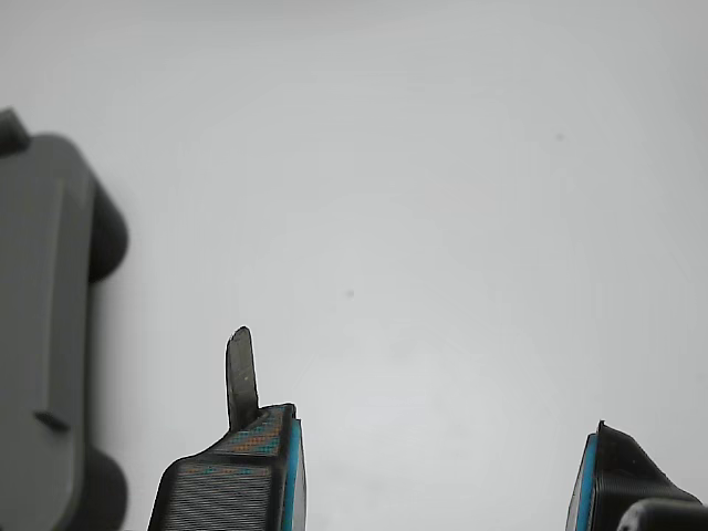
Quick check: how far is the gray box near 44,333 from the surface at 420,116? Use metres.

0.196

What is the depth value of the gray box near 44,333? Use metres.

0.235

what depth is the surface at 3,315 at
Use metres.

0.259

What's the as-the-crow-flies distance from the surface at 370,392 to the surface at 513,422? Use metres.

0.056

